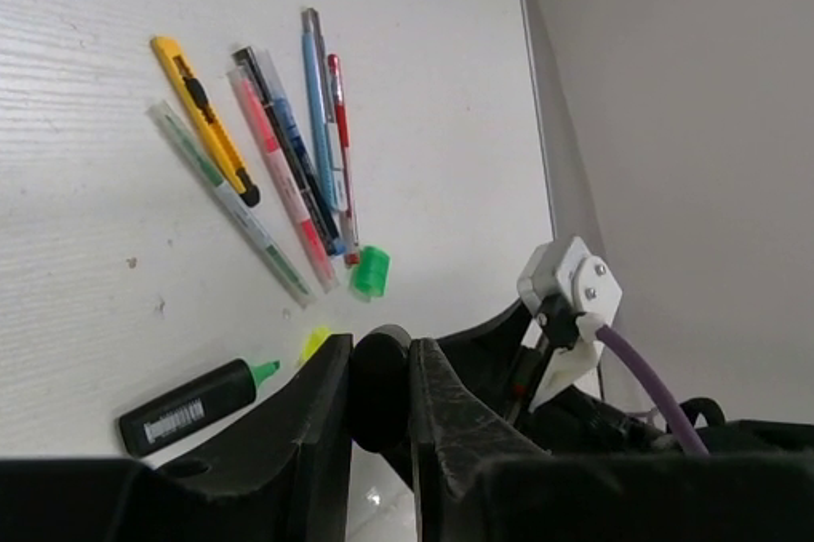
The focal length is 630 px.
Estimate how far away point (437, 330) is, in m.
0.54
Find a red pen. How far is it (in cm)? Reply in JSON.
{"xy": [349, 229], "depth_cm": 44.6}
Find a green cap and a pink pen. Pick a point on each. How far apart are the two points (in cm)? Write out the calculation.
Green cap: at (375, 261), depth ~ 45.7 cm
Pink pen: at (243, 87), depth ~ 37.6 cm
Gap in the image plane ~ 12.7 cm
Depth gap = 45.7 - 37.6 = 8.1 cm
Total distance = sqrt(gap in the image plane**2 + depth gap**2) = sqrt(12.7**2 + 8.1**2) = 15.1 cm
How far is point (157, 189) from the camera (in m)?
0.33
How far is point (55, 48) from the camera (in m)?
0.29
